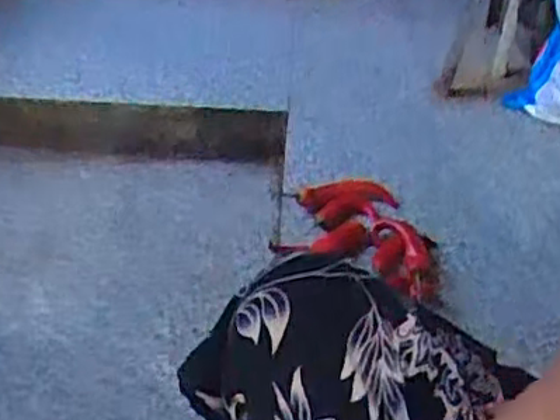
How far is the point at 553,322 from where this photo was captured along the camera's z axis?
1005 millimetres

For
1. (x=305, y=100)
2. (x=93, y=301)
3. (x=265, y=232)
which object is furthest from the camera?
(x=305, y=100)

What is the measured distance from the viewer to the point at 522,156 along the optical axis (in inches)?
51.31

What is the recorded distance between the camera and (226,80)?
1.523 metres

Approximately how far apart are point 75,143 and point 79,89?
95 millimetres

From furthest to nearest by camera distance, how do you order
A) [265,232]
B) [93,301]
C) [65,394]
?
[265,232], [93,301], [65,394]

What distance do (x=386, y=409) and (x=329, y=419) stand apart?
3.2 centimetres

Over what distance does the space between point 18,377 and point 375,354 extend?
689 mm

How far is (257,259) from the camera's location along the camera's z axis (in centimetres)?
124.9

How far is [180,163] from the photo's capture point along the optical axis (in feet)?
4.678

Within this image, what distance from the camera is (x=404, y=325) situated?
0.469m

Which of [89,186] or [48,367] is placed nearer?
[48,367]

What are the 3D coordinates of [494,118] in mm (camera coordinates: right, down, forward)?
(367, -156, 1393)

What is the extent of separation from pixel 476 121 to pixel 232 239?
1.528 ft

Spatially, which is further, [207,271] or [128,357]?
[207,271]

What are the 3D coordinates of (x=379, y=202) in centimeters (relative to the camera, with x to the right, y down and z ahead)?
(14.6, -1.0, 120.1)

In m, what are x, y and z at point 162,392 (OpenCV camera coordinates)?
(-0.147, 0.228, 1.027)

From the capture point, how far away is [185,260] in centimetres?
123.0

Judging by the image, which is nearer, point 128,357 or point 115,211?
point 128,357

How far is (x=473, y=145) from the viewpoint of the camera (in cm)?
133.2

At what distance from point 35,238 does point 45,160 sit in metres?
0.221

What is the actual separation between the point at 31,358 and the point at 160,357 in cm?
16.2

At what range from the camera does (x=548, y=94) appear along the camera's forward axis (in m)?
1.386
